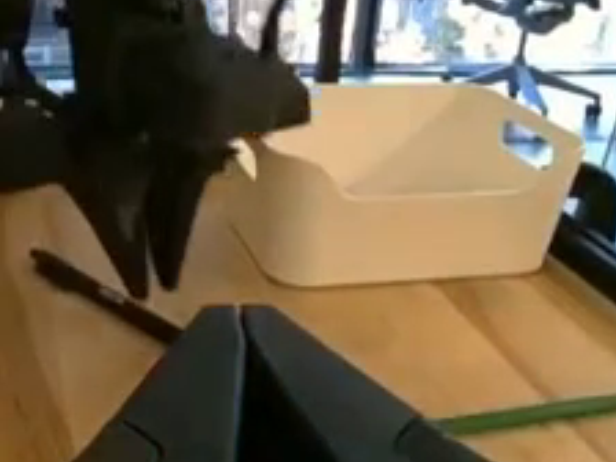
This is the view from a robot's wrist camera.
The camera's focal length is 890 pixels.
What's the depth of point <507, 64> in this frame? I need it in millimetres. 3650
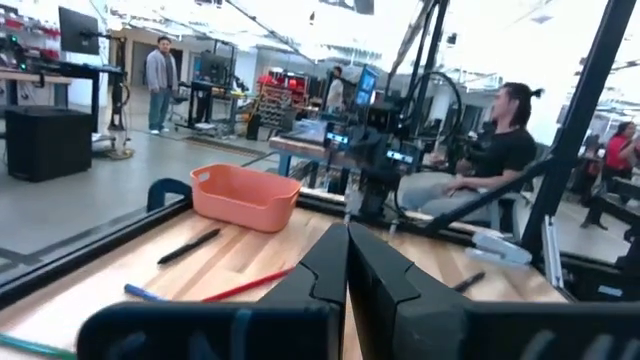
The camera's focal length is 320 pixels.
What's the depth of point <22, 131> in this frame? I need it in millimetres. 2588
